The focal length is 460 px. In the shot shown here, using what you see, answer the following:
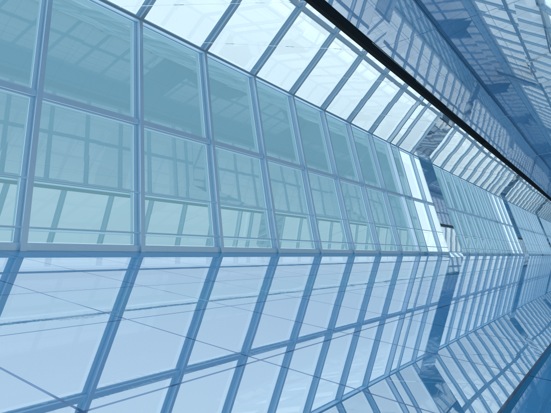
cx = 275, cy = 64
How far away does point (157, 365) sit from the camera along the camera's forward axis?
1977 millimetres

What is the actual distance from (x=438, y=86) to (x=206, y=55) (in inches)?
213

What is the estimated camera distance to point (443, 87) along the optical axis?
9.54 meters

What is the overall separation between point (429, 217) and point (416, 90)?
36.7ft

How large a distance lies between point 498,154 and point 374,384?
16.4 metres

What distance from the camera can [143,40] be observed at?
189ft

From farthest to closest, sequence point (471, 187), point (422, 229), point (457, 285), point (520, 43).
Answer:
point (471, 187), point (422, 229), point (520, 43), point (457, 285)

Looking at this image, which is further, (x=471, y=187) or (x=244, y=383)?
(x=471, y=187)

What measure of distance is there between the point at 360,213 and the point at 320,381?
35279 mm

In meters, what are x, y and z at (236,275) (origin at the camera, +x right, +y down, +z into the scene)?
(-0.47, 2.55, 5.51)

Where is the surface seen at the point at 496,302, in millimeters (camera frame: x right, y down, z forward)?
(2514, 2709, 5185)

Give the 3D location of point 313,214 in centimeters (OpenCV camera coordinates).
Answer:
(106, 412, 1250)

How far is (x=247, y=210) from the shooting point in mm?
42009

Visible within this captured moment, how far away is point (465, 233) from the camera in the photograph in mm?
43420

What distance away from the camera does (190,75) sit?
2108 inches

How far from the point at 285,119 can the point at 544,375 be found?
41993 mm

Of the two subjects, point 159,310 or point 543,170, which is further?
point 543,170

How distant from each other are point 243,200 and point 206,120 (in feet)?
113

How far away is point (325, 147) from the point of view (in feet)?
131

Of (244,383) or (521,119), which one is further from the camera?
(521,119)

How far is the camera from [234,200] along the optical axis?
143 ft

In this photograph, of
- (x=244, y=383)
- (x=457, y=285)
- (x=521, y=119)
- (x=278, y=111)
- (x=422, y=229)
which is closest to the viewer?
(x=244, y=383)

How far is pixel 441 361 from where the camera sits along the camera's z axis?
96.9 inches
